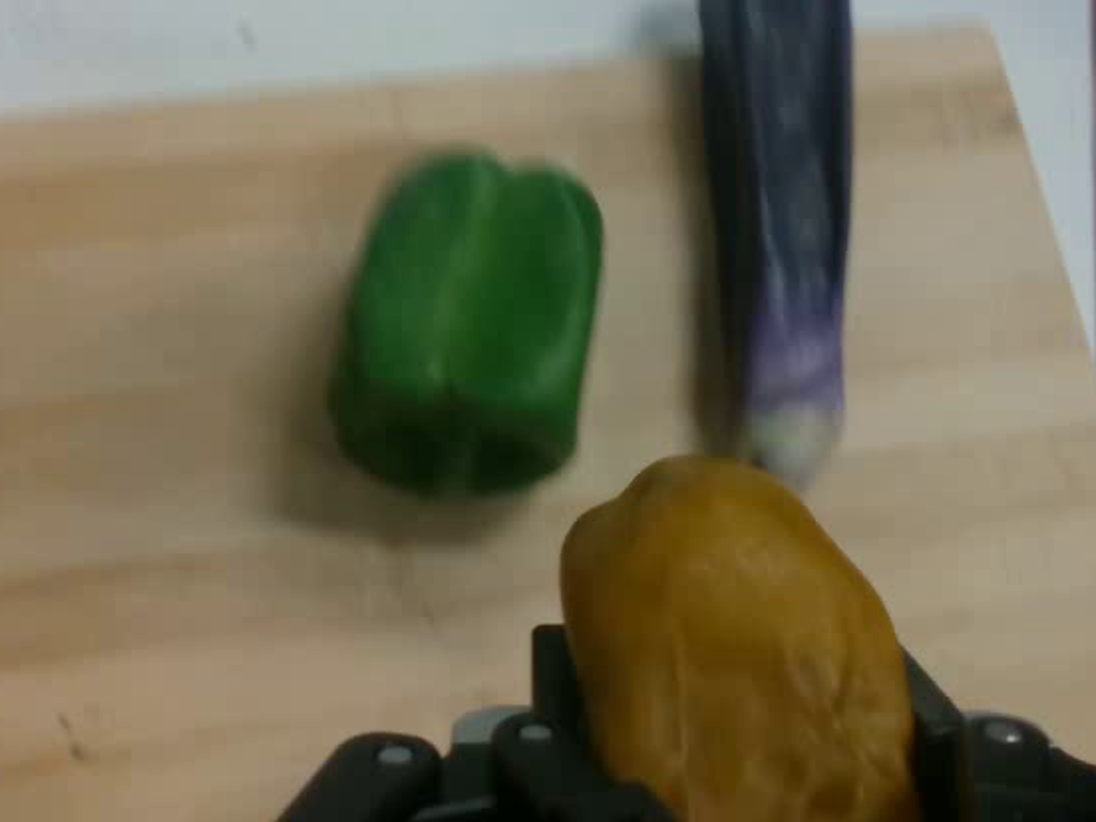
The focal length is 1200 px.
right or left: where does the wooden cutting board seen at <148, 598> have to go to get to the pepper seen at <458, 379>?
Right
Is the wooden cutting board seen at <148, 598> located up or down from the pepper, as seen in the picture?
Down
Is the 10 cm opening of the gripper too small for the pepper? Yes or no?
No
